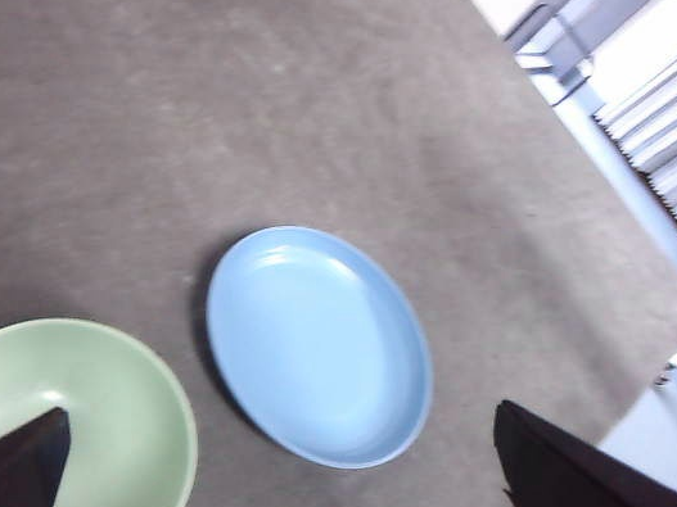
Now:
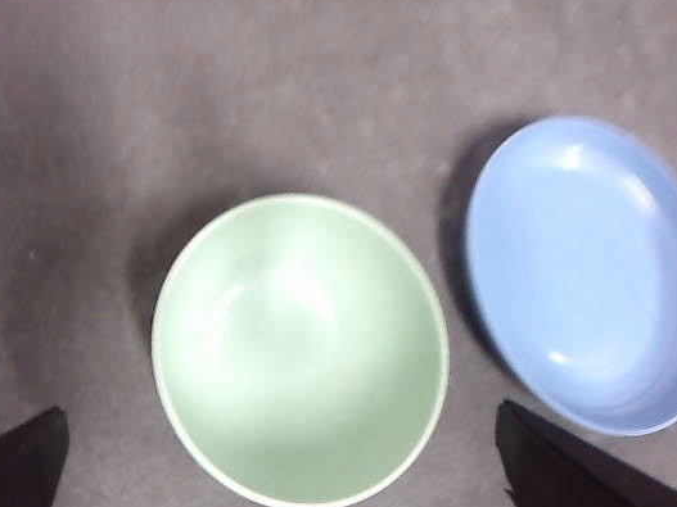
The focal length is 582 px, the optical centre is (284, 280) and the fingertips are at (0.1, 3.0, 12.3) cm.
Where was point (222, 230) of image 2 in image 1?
out of view
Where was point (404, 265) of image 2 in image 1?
[153, 367]
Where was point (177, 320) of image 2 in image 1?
out of view
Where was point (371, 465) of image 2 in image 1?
out of view
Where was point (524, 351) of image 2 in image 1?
[276, 417]
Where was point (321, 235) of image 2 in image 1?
[74, 350]
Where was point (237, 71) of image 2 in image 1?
out of view
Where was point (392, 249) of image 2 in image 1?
[141, 355]
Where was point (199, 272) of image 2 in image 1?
out of view
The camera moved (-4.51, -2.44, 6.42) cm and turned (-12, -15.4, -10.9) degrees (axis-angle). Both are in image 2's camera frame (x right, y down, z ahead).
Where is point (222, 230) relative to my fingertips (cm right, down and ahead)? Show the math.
Same point in image 1: out of view, so can't triangulate
Depth ~ 25.8 cm
Right of the camera = (x - centre x) * depth / focal length = (222 - 284) * 25.8 / 582 = -2.7 cm
Down from the camera = (y - centre y) * depth / focal length = (230 - 280) * 25.8 / 582 = -2.2 cm
Offset = (right, down, depth) - fingertips = (-2.7, -2.2, 25.8) - (0.1, 3.0, 12.3) = (-2.8, -5.2, 13.5) cm
Is that point where the fingertips would close? no
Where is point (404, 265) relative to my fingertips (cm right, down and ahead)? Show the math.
Same point in image 1: (153, 367)
Lens distortion: small
With the camera's turn undone = (153, 367) rotated by (12, 15.4, 10.9) degrees = (309, 233)
Shift in x = 309 - 404 = -95 px
Pixels from centre = 309 - 284 = 25 px
Depth = (focal length * move right - pixels from centre * move ahead) / shift = (582 * (-4.51) - 25 * 6.42) / (-95) = (-2624.82 - 160.5) / (-95) = -2785.32 / (-95) = 29.3 cm
Right of the camera = (x - centre x) * depth / focal length = (404 - 284) * 29.3 / 582 = 6.0 cm
Down from the camera = (y - centre y) * depth / focal length = (265 - 280) * 29.3 / 582 = -0.8 cm
Offset = (right, down, depth) - fingertips = (6.0, -0.8, 29.3) - (0.1, 3.0, 12.3) = (5.9, -3.8, 17.0) cm
Is that point where the fingertips would close? no
